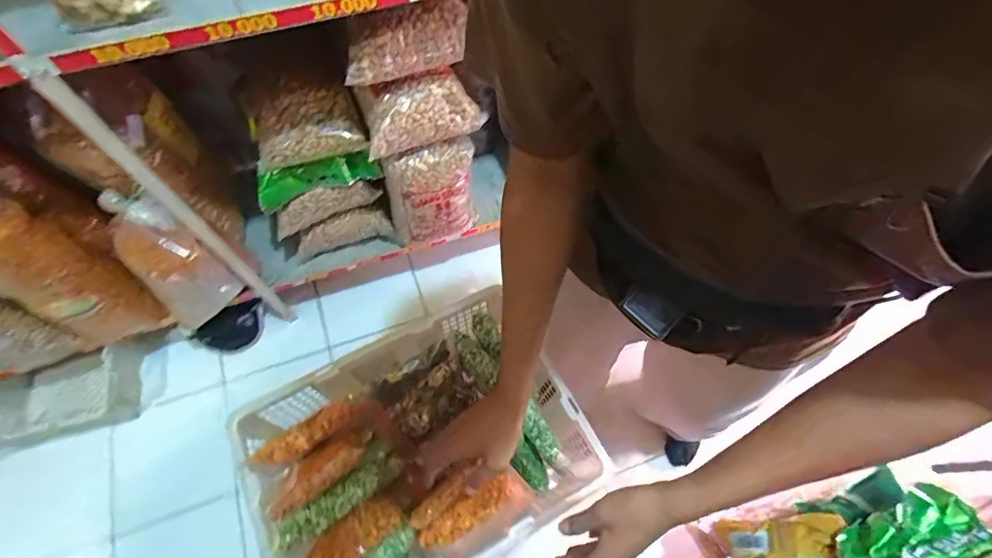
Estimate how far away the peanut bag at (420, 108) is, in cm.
92.9
